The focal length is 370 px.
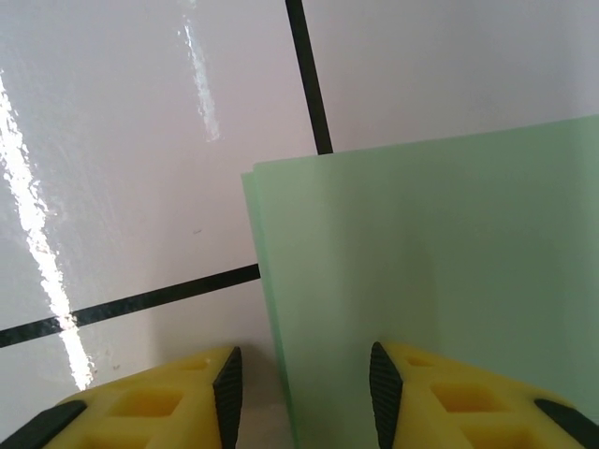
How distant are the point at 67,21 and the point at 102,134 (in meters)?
0.02

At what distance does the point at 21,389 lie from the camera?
0.09 meters

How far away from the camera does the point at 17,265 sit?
8.2 cm

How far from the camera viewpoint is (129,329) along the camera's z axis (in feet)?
0.29

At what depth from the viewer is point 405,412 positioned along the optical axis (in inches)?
2.55

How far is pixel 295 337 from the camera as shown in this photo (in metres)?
0.10

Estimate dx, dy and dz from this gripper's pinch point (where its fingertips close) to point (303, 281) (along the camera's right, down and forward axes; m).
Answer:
(-0.001, -0.021, 0.002)

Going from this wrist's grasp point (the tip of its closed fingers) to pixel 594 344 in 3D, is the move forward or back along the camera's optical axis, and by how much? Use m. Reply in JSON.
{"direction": "forward", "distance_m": 0.022}

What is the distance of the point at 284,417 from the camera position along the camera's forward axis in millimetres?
99

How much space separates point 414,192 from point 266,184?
0.04 metres

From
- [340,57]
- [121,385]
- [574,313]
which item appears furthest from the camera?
[574,313]

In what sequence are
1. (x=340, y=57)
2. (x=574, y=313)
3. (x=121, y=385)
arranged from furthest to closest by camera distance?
(x=574, y=313)
(x=340, y=57)
(x=121, y=385)

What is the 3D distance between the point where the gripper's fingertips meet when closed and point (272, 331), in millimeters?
12

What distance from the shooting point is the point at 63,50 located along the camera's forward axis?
0.08 meters

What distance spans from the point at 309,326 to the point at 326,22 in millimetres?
76

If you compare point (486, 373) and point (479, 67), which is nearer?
point (486, 373)

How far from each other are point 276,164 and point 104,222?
0.04m

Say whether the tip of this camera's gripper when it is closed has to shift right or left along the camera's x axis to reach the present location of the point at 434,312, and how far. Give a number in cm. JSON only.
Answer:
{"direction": "right", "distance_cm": 3.6}

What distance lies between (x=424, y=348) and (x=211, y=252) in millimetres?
65

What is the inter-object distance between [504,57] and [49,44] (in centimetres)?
11.1

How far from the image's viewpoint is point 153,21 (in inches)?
3.23

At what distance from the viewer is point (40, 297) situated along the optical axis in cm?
8.4

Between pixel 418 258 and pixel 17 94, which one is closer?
pixel 17 94

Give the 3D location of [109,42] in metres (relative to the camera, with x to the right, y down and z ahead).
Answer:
(-0.042, -0.041, 0.081)

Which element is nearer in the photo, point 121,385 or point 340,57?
point 121,385

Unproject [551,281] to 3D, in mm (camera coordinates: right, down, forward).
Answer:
(76, 16, 109)

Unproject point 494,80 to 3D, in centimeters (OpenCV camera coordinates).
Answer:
(5.3, -4.0, 9.9)
